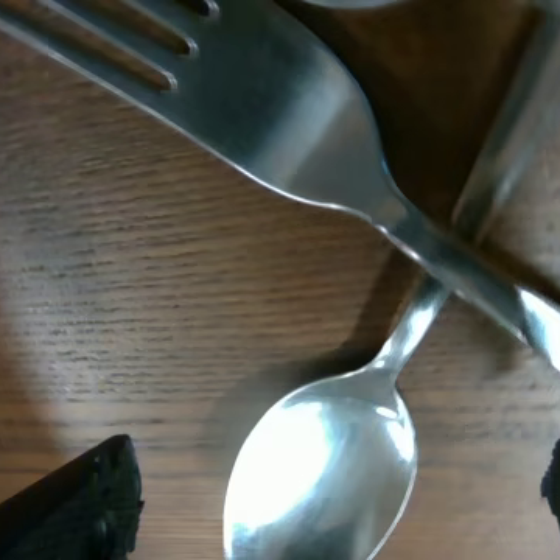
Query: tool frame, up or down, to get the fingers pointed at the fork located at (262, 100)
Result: Up.
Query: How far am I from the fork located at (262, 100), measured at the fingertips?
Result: 67 mm.
